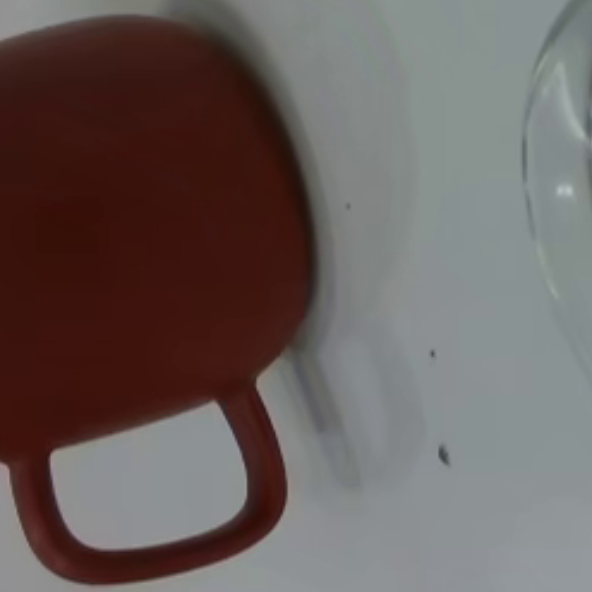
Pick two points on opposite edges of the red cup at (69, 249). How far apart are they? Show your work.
Physical size ≈ 12.2 cm
Opposite edges: (1, 43), (177, 571)
Size in the image = √((177 − 1)² + (571 − 43)²) = 557 px
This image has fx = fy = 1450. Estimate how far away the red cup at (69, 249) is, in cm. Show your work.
Depth = focal length × physical size / size in the image = 1450 × 12.2 / 557 = 31.8 cm
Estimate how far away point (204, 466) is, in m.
0.444
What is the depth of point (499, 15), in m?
0.248
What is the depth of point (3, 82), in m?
0.304
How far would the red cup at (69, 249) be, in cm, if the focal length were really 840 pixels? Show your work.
Depth = focal length × physical size / size in the image = 840 × 12.2 / 557 = 18.4 cm
